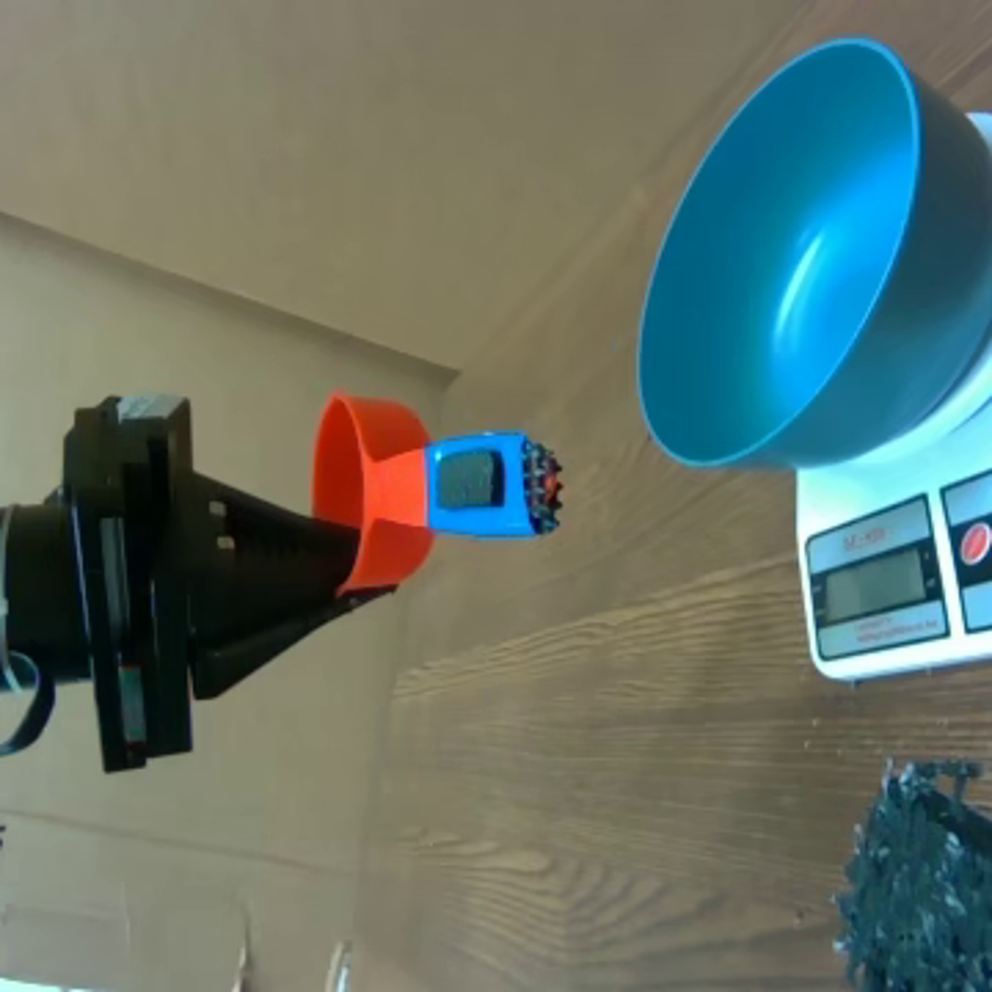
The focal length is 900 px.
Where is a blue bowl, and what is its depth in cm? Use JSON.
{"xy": [822, 301], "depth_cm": 40.5}
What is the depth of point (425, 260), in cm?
90.1
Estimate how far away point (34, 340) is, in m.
0.986
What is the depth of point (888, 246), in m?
0.378
